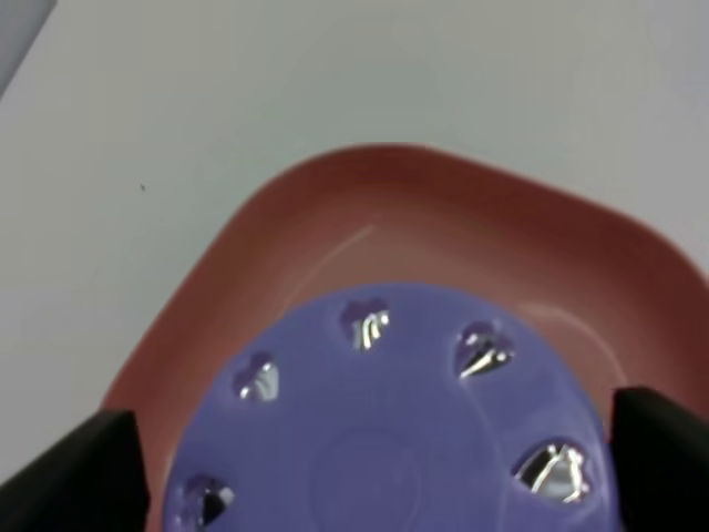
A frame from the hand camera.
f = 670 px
Q: I'd like the distance from the camera to the spot at (685, 37).
A: ~196 millimetres
Q: Now find how far the spot at (96, 214) is from the spot at (530, 111).
A: ~146 millimetres
Q: How far from the camera would you say the spot at (96, 214) is?
A: ~232 millimetres
